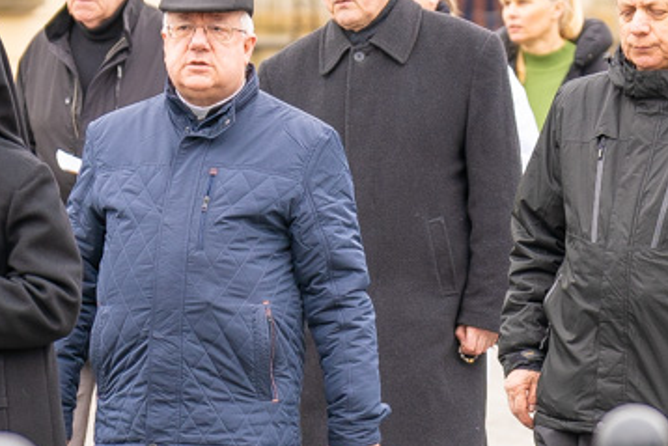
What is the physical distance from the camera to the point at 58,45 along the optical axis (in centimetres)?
1735

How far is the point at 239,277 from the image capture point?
500 inches

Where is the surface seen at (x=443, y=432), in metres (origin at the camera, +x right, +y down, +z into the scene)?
(0.32, 0.61, 15.22)

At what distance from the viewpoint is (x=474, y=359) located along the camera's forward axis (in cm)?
1556

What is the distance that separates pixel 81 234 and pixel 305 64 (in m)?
2.46

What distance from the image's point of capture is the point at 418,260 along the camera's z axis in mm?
15420

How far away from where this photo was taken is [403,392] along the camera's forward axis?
15252 millimetres

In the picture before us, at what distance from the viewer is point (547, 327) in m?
13.9

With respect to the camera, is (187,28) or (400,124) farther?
(400,124)

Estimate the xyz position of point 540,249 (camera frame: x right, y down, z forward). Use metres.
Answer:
(0.55, 0.07, 13.94)

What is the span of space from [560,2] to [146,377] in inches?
364

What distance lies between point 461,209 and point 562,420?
7.77ft

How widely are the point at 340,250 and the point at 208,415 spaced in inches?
25.6

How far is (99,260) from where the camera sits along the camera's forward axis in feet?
44.3

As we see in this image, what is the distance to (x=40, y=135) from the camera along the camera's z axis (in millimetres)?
17251

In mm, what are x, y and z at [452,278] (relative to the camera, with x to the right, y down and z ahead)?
(351, 166, 15449)

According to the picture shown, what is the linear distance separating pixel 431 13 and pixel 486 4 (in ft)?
182

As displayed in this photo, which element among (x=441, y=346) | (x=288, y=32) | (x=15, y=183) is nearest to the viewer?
(x=15, y=183)

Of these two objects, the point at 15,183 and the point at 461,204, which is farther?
the point at 461,204

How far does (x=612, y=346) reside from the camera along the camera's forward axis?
1312 centimetres

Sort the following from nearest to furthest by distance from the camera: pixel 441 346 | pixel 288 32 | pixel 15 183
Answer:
pixel 15 183
pixel 441 346
pixel 288 32

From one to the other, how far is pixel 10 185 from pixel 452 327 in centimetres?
335

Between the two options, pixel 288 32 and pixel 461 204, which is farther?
pixel 288 32
